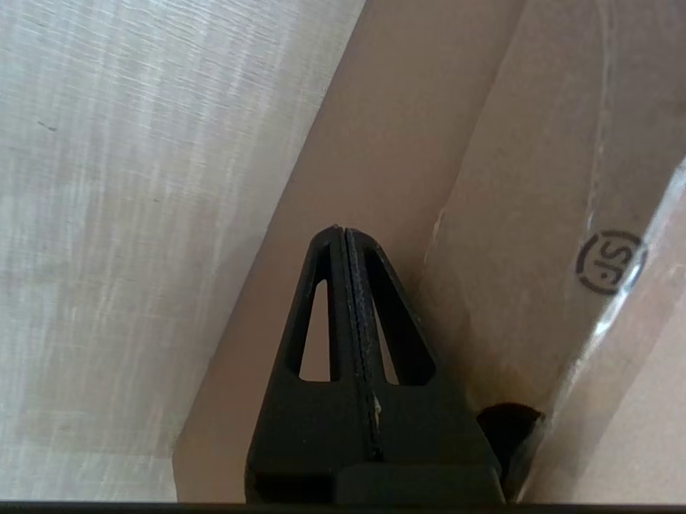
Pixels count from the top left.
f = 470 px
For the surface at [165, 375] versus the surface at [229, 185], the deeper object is the surface at [165, 375].
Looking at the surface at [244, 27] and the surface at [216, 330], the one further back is the surface at [216, 330].
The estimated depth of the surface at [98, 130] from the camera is 0.152 m.
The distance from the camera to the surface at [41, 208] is 0.156 m.
